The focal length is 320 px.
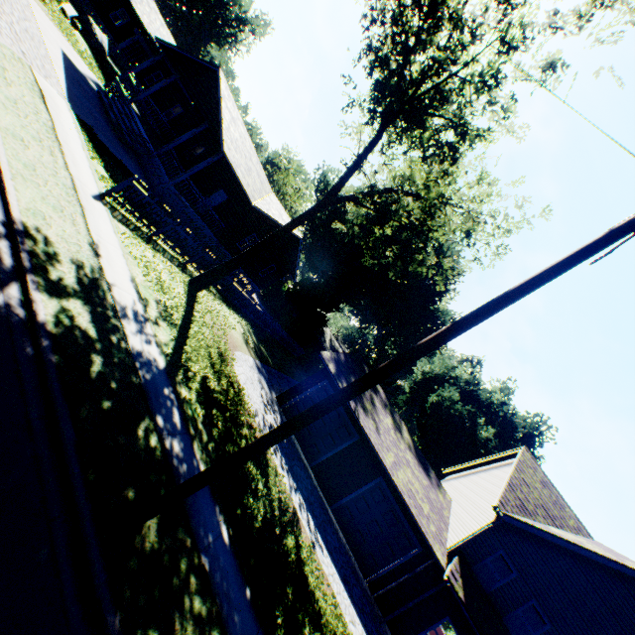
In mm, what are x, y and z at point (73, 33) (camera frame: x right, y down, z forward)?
(-16087, -18774, 20969)

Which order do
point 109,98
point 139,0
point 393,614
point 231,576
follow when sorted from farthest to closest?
point 139,0, point 109,98, point 393,614, point 231,576

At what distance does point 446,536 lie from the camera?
50.7 feet

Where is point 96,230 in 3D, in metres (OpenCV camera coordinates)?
(-6.05, -2.38, 8.70)

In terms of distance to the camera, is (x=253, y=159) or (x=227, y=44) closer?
(x=253, y=159)

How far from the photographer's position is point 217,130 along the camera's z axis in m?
17.6

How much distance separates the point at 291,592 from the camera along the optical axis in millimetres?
7984

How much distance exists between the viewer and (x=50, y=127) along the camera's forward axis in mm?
9500

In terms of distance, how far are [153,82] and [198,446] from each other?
107 ft

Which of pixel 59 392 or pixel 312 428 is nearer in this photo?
pixel 59 392

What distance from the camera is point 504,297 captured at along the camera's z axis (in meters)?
4.60

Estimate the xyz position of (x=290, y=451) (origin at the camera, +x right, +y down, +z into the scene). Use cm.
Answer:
(-126, 622, 1470)

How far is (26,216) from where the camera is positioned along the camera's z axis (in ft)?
20.6

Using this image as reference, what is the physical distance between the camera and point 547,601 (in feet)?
44.1

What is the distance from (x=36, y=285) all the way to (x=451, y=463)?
53846 millimetres

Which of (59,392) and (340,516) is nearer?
(59,392)

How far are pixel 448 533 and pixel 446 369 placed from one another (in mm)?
42711

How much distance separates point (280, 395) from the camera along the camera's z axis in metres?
17.7

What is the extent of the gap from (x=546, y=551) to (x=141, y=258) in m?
20.4

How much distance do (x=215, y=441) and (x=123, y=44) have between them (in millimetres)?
39651

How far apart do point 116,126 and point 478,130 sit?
17.5 metres

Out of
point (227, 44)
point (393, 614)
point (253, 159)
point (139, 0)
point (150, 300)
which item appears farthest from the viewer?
point (227, 44)

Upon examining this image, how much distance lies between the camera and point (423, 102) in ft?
47.7
